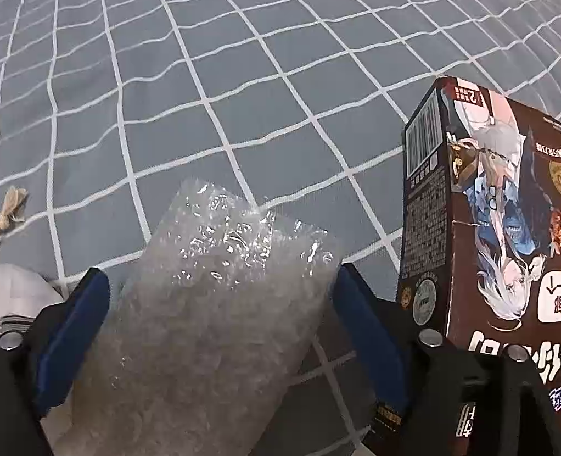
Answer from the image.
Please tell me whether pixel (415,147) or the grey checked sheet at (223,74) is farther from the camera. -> the grey checked sheet at (223,74)
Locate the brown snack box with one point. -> (497,244)
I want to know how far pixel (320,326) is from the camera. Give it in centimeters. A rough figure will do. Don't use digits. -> fourteen centimetres
